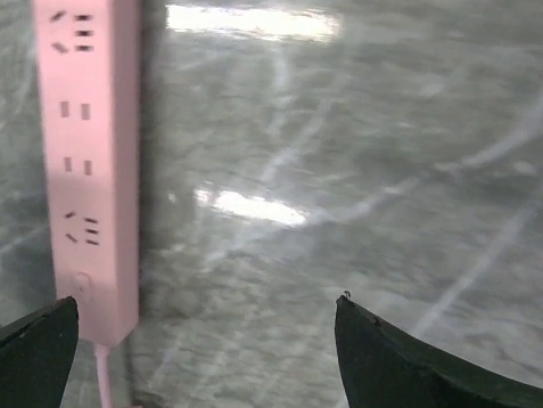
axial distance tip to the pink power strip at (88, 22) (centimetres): 12.9
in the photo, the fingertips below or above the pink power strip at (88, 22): below
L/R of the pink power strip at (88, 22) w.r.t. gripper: left
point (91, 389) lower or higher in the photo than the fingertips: lower
